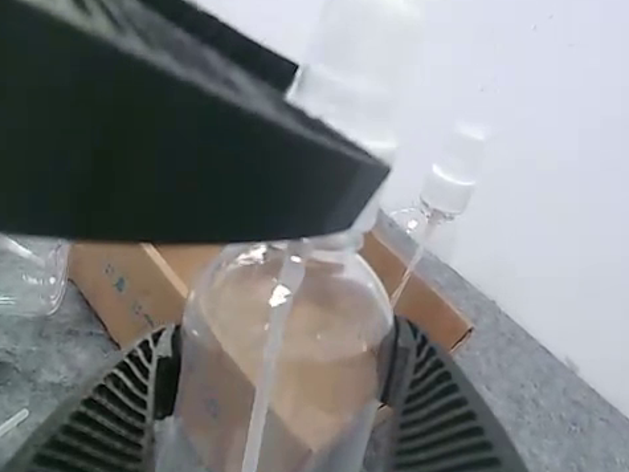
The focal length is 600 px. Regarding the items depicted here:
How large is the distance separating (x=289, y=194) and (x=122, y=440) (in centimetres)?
5.3

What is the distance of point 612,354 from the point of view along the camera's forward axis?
45.5 centimetres

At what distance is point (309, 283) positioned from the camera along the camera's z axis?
0.12 meters

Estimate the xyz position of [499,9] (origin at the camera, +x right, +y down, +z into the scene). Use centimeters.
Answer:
(13.8, -16.8, 44.4)

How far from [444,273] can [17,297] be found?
1.079ft

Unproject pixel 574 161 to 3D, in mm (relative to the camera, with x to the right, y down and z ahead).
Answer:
(188, -55, 439)

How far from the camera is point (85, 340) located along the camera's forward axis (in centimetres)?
26.5

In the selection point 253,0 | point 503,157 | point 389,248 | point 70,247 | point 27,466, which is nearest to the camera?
point 27,466

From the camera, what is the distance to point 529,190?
0.46 m

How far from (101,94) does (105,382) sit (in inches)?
2.88

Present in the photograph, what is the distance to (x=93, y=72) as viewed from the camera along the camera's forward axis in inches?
1.80

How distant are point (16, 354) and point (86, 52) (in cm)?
23.3

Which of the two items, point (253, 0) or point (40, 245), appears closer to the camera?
point (40, 245)

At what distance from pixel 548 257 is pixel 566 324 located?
2.08 inches

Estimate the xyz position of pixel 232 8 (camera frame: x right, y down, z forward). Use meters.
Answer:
(-0.079, -0.220, 0.568)

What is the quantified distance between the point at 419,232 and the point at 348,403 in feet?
0.61

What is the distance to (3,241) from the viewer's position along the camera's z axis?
28.3 centimetres

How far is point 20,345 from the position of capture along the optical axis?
9.75 inches

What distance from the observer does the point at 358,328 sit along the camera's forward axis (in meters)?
0.12

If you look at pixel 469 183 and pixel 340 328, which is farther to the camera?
pixel 469 183

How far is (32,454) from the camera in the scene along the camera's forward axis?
87 mm

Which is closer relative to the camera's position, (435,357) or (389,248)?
(435,357)

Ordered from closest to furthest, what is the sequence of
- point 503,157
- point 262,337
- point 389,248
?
1. point 262,337
2. point 389,248
3. point 503,157
